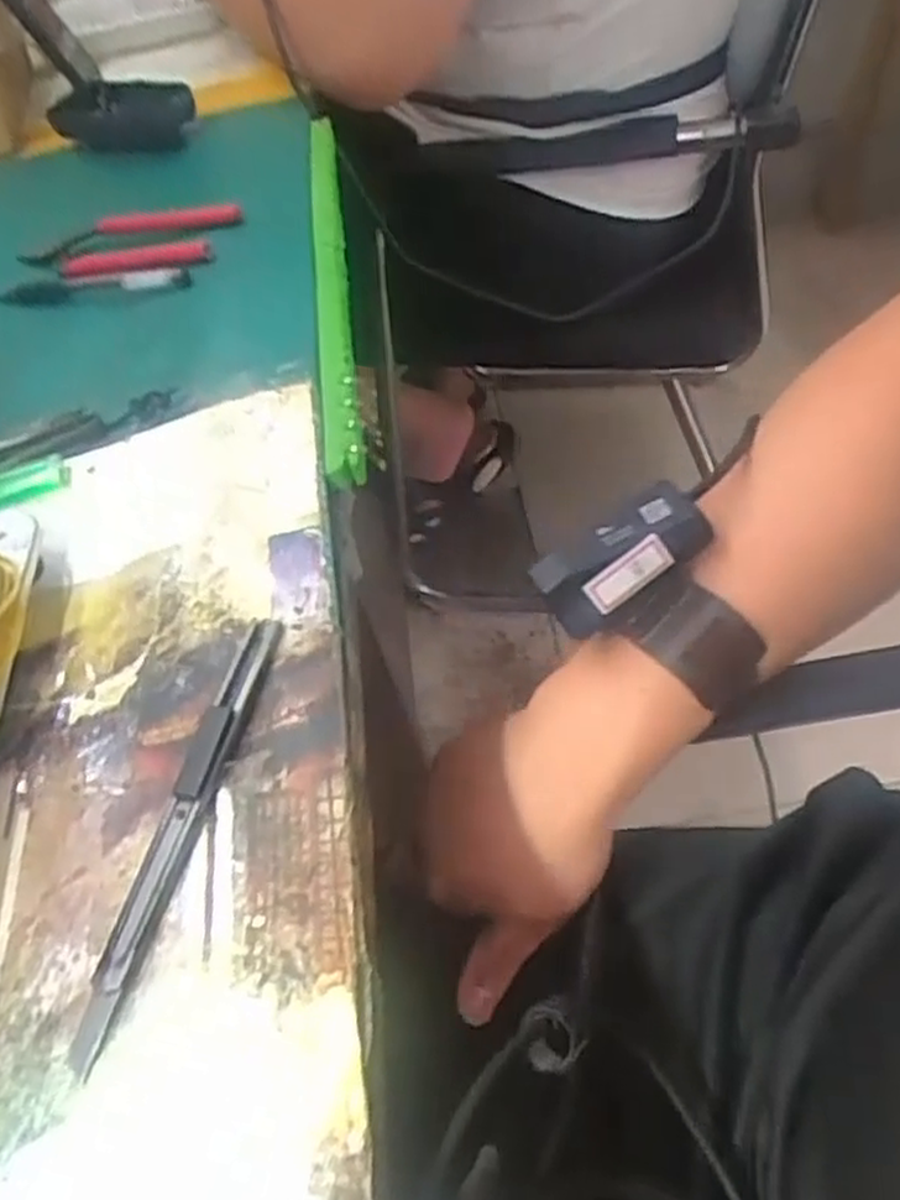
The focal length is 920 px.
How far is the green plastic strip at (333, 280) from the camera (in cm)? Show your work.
Edges: (321, 117), (347, 484)
Physical span across the line of sight ~ 19.1 cm
Apparent span = sqrt((347 - 321)**2 + (484 - 117)**2) = 368 px
Distance = focal length * physical span / apparent span = 920 * 19.1 / 368 = 47.8 cm
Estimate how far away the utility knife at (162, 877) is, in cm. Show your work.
Edges: (269, 619), (75, 1074)
Physical span across the line of sight ~ 15.3 cm
Apparent span = sqrt((269 - 75)**2 + (1074 - 619)**2) = 495 px
Distance = focal length * physical span / apparent span = 920 * 15.3 / 495 = 28.4 cm
